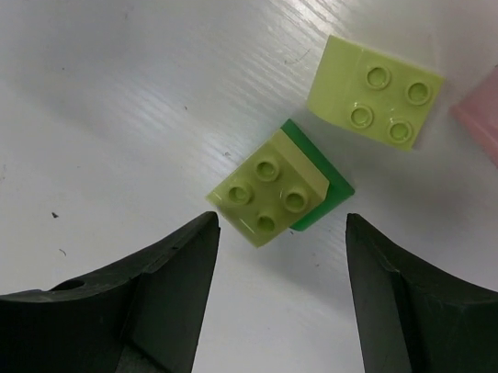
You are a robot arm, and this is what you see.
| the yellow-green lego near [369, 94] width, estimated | 3.0 centimeters |
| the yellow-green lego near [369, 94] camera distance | 13.8 centimeters |
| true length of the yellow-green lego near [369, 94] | 4.8 centimeters |
